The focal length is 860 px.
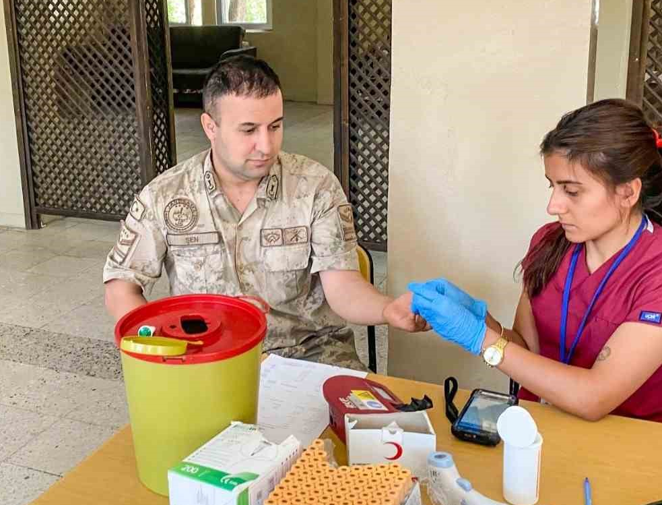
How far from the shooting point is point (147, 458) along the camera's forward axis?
1.23 m

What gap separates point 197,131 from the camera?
28.7 ft

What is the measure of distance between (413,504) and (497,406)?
40cm

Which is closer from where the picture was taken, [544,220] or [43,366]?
[544,220]

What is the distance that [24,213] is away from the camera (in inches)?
213

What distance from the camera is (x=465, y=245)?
2432 millimetres

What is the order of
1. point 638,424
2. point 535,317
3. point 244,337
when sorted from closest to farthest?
point 244,337, point 638,424, point 535,317

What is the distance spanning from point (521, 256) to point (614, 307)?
2.35 feet

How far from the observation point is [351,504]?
0.98m

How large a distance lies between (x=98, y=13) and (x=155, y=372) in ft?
14.0

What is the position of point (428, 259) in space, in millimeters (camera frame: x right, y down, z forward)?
(286, 21, 2500)

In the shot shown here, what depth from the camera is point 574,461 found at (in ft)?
4.35

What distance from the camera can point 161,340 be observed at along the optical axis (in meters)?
1.14

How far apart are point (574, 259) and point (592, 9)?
31.4 inches

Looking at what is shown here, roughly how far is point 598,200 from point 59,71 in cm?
425

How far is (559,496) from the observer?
123 centimetres

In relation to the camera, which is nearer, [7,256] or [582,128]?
[582,128]

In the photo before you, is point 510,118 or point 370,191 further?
point 370,191

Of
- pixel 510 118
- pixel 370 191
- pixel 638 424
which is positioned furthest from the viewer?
pixel 370 191

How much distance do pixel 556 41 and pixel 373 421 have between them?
4.32ft

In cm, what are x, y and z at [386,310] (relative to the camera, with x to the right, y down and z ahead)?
(12, 12, 179)

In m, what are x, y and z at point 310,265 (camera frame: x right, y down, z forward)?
(-0.05, 0.03, 2.07)

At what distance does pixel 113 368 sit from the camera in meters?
3.38
